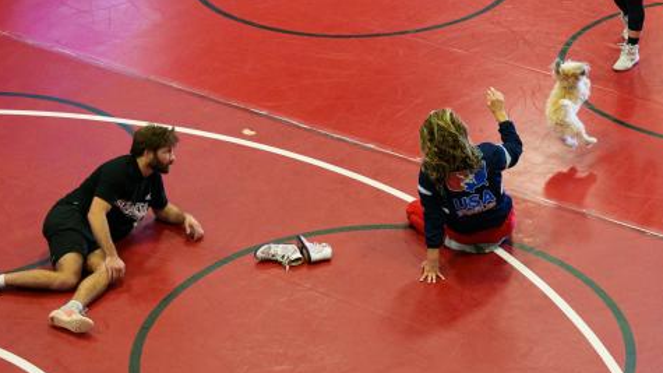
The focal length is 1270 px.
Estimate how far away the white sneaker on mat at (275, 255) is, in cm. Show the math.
Edge pixels: (253, 256), (303, 256)
Real span ≈ 28.1 cm
Apparent span = 303 - 253 = 50 px
Distance from the camera = focal length × real span / apparent span = 1270 × 28.1 / 50 = 713.7 cm
